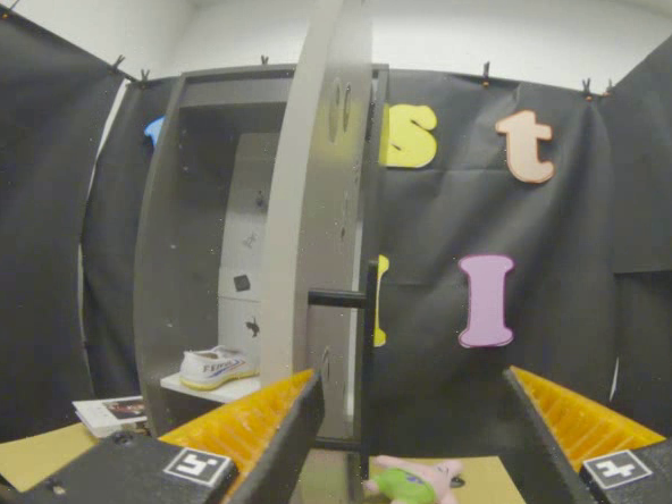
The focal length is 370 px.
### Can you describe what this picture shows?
A gripper with orange fingers faces an open grey cabinet holding a white shoe, with colourful letters on black sheeting behind it and a pink and green toy below.

### If I'm looking through this camera, how far away is pixel (493, 131)?
40.0 inches

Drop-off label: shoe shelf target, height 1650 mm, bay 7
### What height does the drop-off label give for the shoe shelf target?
The label gives a height of 1650 mm.

### Is the cabinet seen at (170, 273) less than 50 inches from the camera? Yes or no?
yes

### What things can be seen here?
Cabinet, shoe, colourful letters, plush toy, book or magazine, clips, gripper fingers

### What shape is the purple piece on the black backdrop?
A capital letter I

